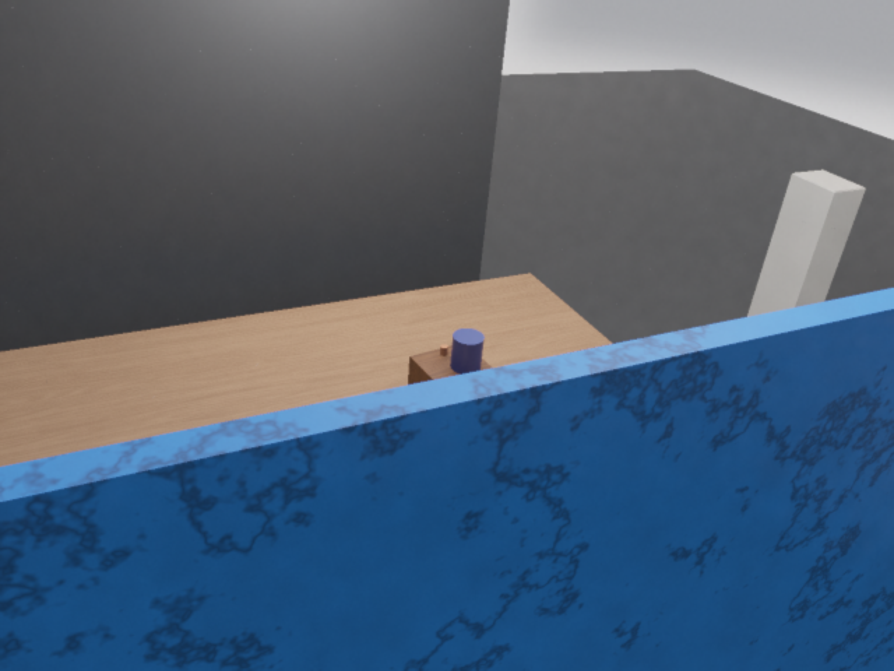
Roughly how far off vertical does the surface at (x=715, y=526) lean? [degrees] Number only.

0

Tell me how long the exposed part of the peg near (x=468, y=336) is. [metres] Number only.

0.05

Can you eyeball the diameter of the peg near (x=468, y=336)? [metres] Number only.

0.04

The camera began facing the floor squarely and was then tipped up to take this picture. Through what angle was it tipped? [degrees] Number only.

59

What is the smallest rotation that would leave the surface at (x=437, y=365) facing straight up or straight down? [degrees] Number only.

0

